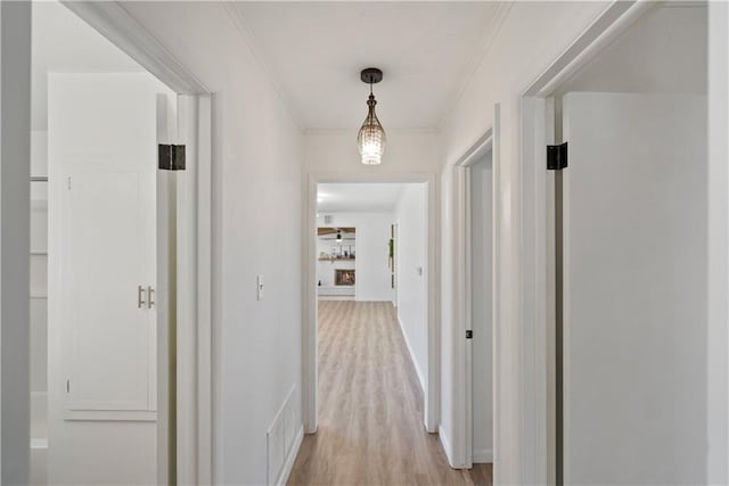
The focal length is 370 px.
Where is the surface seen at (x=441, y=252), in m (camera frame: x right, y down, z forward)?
(0.60, 0.07, 2.85)

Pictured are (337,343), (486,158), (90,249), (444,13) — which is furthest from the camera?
(337,343)

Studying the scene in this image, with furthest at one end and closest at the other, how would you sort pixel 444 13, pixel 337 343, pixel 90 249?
1. pixel 337 343
2. pixel 90 249
3. pixel 444 13

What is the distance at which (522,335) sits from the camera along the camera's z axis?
1.31 meters

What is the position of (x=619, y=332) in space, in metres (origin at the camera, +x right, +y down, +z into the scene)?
(0.80, 0.28, 1.16)

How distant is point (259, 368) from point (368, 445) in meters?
1.41

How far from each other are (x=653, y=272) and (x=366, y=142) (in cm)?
136

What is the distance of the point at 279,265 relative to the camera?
88.3 inches

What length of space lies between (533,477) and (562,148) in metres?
1.16

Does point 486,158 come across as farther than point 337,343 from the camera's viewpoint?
No

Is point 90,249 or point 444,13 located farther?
point 90,249

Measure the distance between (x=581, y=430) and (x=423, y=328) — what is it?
2.68m

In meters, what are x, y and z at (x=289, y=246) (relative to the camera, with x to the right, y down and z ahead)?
(-0.52, 0.02, 2.55)

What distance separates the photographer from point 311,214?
2.93m

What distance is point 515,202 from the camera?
134cm

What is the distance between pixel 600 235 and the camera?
117 centimetres

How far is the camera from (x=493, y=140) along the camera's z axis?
158cm

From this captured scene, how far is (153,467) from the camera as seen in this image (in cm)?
190

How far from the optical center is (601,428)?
1.17 m

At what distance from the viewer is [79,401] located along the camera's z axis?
1.91m

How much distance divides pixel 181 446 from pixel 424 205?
91.7 inches

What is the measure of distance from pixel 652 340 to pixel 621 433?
0.31 m

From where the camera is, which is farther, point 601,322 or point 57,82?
point 57,82
